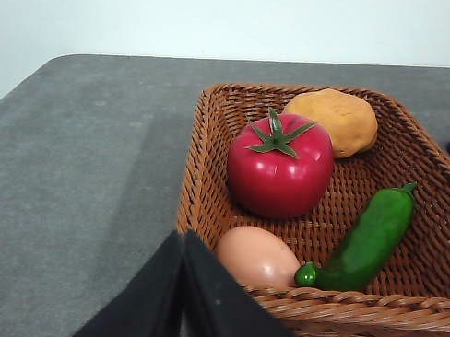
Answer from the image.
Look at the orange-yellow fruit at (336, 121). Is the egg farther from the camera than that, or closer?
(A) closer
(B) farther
(A)
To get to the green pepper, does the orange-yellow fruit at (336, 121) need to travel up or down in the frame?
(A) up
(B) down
(B)
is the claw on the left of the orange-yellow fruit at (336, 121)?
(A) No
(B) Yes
(B)
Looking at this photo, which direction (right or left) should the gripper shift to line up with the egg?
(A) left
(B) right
(B)
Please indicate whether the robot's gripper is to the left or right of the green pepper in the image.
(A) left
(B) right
(A)
